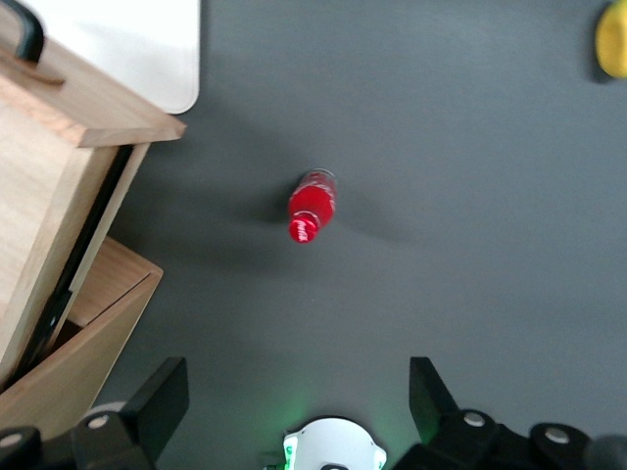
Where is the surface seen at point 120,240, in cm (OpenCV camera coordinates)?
(-31.5, 0.8, 60.0)

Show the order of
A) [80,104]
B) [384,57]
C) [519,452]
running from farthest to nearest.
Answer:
[384,57]
[80,104]
[519,452]

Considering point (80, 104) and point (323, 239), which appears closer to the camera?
point (80, 104)

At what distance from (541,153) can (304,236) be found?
35.9 centimetres

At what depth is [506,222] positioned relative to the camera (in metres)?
0.539

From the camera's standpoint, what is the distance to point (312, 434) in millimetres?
667

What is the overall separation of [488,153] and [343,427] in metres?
0.513

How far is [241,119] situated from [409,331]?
1.369 feet

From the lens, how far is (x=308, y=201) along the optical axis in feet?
1.331

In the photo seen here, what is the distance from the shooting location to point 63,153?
0.277 meters

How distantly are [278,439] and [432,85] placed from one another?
2.201 feet

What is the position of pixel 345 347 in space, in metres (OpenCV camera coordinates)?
(0.046, 0.188, 0.635)

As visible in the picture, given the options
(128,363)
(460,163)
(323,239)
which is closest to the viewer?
(460,163)

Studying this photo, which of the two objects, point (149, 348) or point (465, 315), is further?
point (149, 348)

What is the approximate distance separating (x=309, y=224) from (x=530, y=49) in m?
0.362

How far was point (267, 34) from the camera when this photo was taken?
479 millimetres

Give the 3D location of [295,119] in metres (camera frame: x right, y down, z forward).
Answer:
(-0.031, -0.157, 0.513)

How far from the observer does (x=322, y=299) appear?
0.606 metres

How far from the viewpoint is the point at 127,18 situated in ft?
1.588

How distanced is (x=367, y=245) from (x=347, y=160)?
0.131 m

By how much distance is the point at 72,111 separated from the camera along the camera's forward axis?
240 millimetres

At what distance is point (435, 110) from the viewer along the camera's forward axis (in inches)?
19.45

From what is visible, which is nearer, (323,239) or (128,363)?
(323,239)
